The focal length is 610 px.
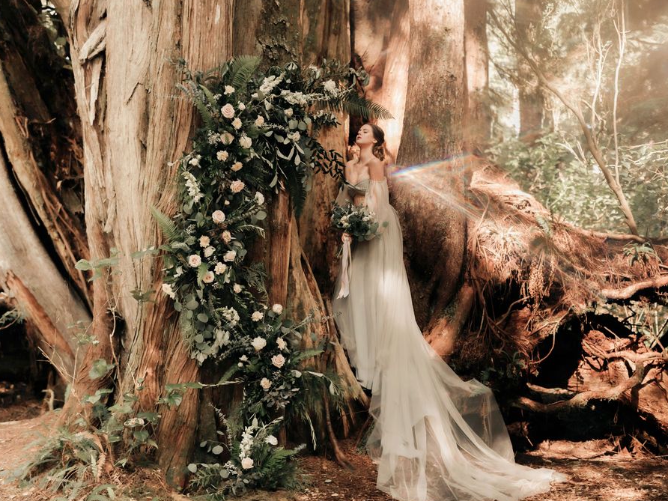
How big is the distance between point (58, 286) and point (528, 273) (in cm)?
409

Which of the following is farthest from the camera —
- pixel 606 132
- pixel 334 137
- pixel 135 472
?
pixel 606 132

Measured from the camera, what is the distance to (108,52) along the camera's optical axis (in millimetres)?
4008

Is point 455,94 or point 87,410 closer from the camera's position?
point 87,410

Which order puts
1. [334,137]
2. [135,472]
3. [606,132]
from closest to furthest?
[135,472], [334,137], [606,132]

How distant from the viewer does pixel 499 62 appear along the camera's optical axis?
36.0 feet

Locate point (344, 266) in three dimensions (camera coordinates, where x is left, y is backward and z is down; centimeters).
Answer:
(-8, -494, 13)

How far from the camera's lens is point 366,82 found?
4256 millimetres

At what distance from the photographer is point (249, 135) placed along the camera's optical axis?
367cm

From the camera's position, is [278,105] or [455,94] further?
[455,94]

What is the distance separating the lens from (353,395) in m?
4.58

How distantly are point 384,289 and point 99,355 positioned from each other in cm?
219

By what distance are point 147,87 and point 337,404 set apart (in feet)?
8.17

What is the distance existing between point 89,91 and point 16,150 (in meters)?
1.37

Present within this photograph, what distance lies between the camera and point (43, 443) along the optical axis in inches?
150

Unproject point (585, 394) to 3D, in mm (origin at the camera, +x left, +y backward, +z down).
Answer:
(-2059, -4915, 1179)

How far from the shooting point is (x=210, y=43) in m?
3.70

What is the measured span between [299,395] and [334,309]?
3.83 ft

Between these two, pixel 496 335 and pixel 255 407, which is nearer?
pixel 255 407

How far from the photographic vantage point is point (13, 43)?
208 inches

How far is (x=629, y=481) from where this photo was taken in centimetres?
412

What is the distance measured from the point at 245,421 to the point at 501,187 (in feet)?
11.6

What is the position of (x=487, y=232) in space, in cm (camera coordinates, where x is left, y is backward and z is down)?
(-142, -555, -17)
